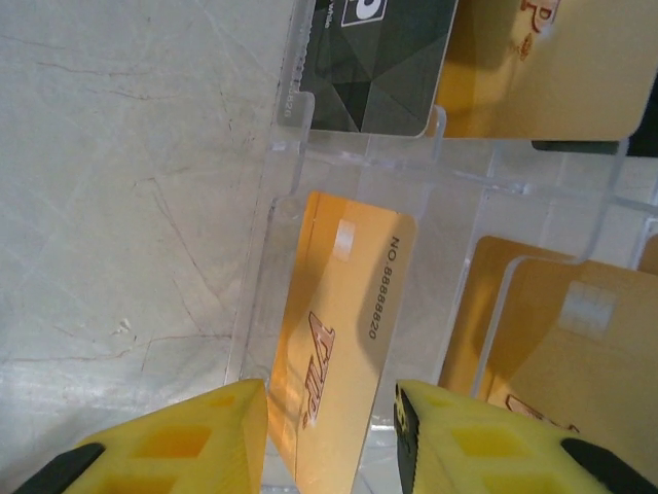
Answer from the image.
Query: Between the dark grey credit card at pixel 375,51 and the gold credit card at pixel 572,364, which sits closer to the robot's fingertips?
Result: gold credit card
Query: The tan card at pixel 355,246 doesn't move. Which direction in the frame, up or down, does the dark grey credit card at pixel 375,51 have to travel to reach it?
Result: down
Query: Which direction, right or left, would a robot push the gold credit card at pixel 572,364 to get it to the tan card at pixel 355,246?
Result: left
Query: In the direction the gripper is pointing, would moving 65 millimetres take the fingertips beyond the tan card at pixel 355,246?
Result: yes
